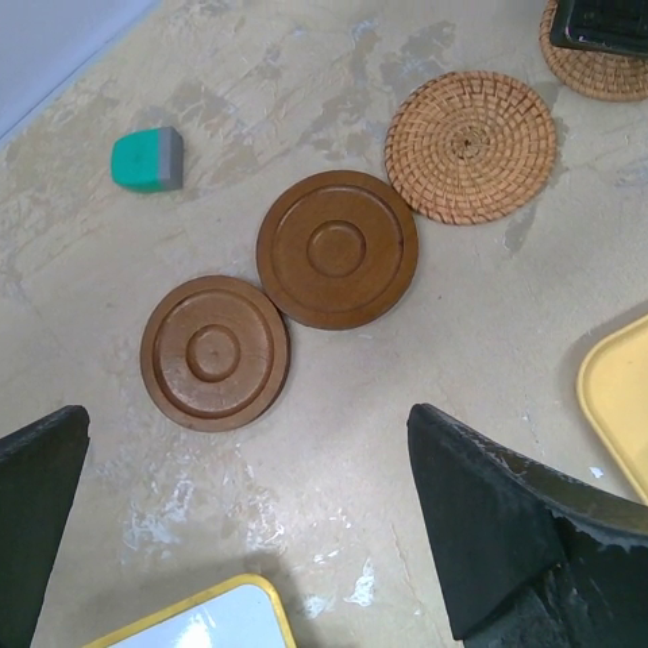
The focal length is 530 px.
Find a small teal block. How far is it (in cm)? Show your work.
Location: (147, 162)
Edges: (111, 159), (182, 159)
Apparent size = 182 - 111 = 71 px
Real size: about 5.4 cm
Depth = focal length * real size / apparent size = 530 * 5.4 / 71 = 40.3 cm
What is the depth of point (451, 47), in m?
0.361
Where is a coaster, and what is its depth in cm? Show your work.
Location: (339, 239)
Edges: (257, 250), (417, 250)
Apparent size = 417 - 257 = 160 px
Real size: about 10.8 cm
Depth = focal length * real size / apparent size = 530 * 10.8 / 160 = 35.8 cm
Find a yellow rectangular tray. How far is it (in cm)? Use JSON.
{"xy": [639, 378], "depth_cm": 30.2}
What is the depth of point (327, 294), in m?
0.353
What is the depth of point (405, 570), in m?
0.324
